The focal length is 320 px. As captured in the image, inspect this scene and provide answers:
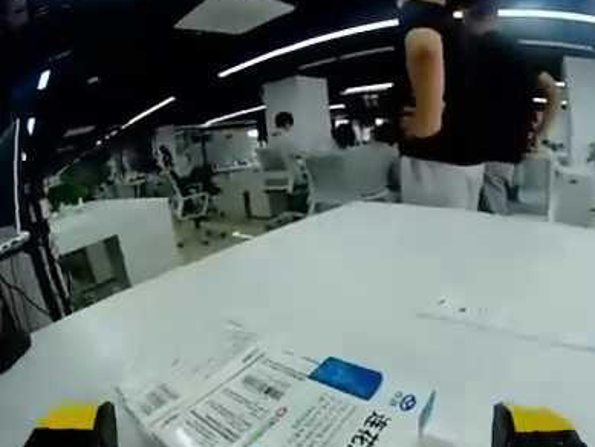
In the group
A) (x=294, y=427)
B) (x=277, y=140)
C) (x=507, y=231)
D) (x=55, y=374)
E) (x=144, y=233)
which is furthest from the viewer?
(x=277, y=140)

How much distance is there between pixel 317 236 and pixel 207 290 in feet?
1.03

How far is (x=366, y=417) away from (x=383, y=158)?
7.833 feet

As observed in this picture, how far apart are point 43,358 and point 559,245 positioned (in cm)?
97.0

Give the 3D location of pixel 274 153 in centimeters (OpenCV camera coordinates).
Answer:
(-24.3, -75.0, 341.8)

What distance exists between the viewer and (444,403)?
0.22 metres

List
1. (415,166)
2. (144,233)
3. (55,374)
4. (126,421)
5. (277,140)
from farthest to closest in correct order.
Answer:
(277,140)
(144,233)
(415,166)
(55,374)
(126,421)

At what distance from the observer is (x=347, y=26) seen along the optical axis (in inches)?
132.63

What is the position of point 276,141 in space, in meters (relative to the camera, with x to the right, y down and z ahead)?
(-0.232, -0.900, 3.464)

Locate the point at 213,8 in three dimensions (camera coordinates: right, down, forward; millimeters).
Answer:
(-806, -2120, 2570)

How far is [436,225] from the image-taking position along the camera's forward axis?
749 mm

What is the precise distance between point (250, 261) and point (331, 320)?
28.3cm

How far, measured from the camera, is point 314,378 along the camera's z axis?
19.4 centimetres

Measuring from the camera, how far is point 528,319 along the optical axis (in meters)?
0.31

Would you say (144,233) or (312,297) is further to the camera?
(144,233)

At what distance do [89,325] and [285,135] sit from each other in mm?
3263

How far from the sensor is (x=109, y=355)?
0.33m

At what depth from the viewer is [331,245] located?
26.20 inches

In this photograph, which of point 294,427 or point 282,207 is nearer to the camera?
point 294,427

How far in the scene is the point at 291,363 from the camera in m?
0.21

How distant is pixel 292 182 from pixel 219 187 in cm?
143.2

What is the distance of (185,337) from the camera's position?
0.37 metres

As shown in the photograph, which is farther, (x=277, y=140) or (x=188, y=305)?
(x=277, y=140)
